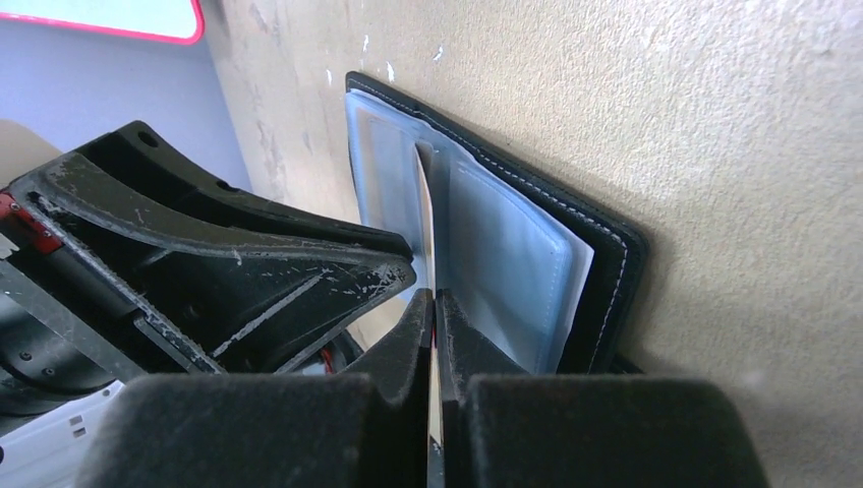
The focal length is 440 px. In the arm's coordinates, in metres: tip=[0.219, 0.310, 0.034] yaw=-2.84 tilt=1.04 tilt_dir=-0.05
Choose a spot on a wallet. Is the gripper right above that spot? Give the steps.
Wallet: at (531, 254)
Where the gripper would land: (474, 280)
Offset right in the image ≈ 0.028 m
Offset up in the image ≈ 0.029 m
Image right, in the arm's axes = (cos(yaw), sin(yaw)) = (cos(-2.84), sin(-2.84)) = (-0.955, -0.297)
Image up, in the arm's axes = (-sin(yaw), cos(yaw)) = (0.297, -0.955)
Move = offset right × image right + offset up × image up = 0.028 × (-0.955, -0.297) + 0.029 × (0.297, -0.955) = (-0.018, -0.036) m
Goal = tip + move = (0.219, 0.310) + (-0.018, -0.036) = (0.201, 0.274) m
Length of the move = √((-0.018)² + (-0.036)²) = 0.040 m
Lined up (within 0.02 m)? 0.040 ≥ 0.02, so no
